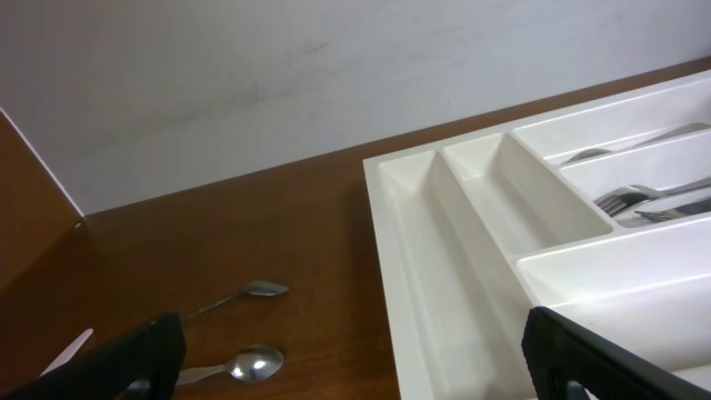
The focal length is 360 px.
End effector frame, image vertical: up or down toward the spoon at <256, 365>? Down
L/R offset to the spoon at <256, 365> from the tips (inches)? Round it. 3 in to the left
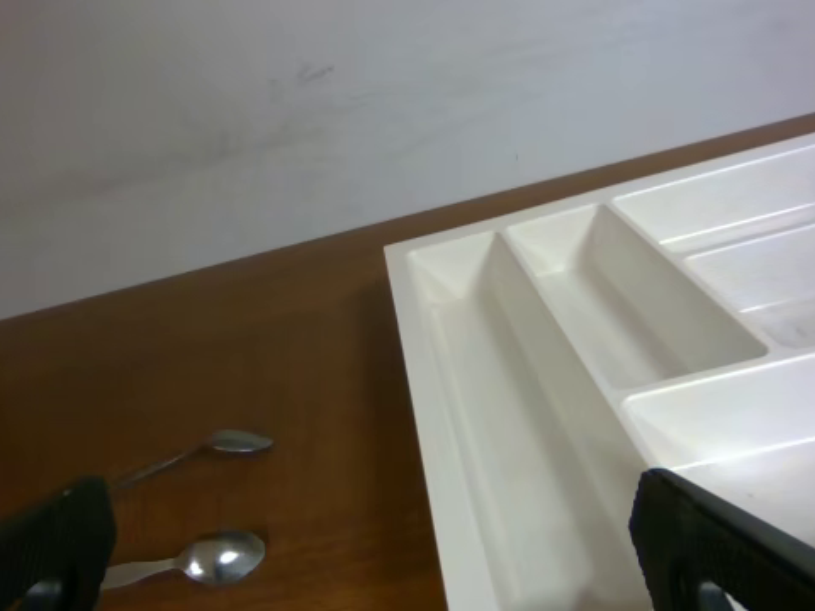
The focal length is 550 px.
End effector frame, image vertical: up or down toward the spoon at <223, 557>? Down
L/R offset to the white container at <659, 323> from the tips (inches)? Round it. 7 in to the right
